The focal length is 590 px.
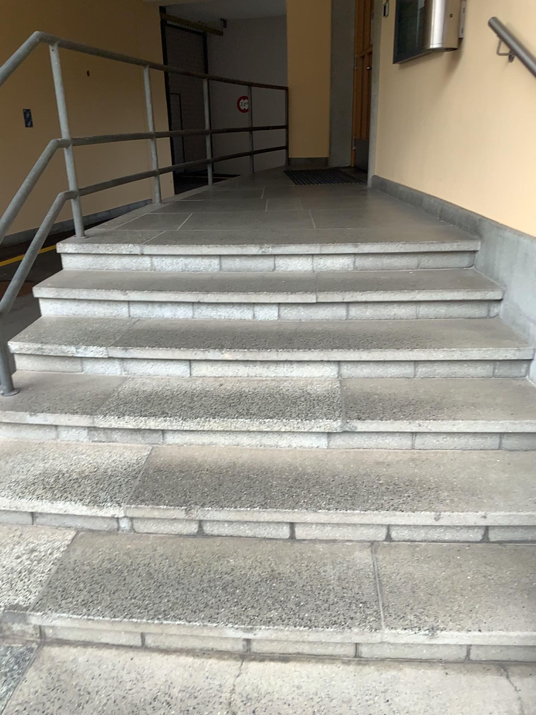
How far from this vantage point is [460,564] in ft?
5.88

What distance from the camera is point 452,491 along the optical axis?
1.92 m

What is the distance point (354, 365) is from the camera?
238cm

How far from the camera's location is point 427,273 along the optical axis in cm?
277

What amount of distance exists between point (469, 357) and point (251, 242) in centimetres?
118

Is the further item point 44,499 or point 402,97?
point 402,97

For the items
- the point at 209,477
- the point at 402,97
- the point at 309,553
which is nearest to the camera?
the point at 309,553

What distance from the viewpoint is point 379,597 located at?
1669mm

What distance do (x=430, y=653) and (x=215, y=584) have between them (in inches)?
24.8

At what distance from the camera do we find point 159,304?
270 centimetres

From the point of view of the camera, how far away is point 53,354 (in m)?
2.51

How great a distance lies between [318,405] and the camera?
2193 millimetres

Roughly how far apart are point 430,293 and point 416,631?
1.51 m

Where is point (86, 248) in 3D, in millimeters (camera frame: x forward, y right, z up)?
(3014, -917, 514)

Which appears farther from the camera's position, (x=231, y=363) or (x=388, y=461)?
(x=231, y=363)

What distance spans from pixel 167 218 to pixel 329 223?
1037 millimetres

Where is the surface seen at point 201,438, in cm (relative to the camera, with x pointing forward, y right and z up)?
(216, -24, -32)

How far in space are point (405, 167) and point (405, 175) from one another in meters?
0.06

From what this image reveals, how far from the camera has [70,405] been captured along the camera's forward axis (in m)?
2.28

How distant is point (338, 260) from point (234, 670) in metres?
1.83

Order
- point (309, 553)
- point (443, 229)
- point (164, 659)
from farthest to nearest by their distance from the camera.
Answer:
point (443, 229) → point (309, 553) → point (164, 659)

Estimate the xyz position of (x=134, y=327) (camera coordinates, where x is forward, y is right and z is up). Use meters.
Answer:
(2.58, -0.58, 0.10)

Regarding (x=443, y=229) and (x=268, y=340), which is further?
(x=443, y=229)
